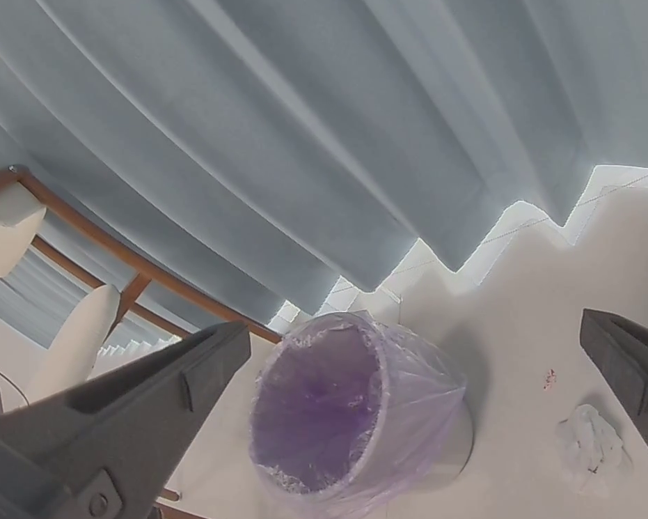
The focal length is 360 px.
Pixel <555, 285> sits 20 in from the camera.
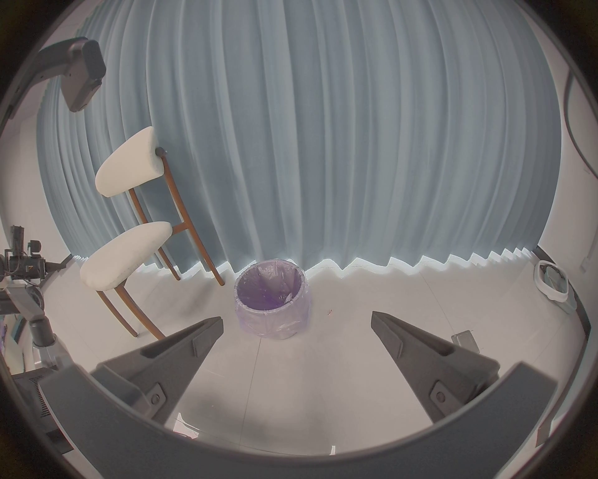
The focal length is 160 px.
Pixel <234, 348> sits 20 in from the camera.
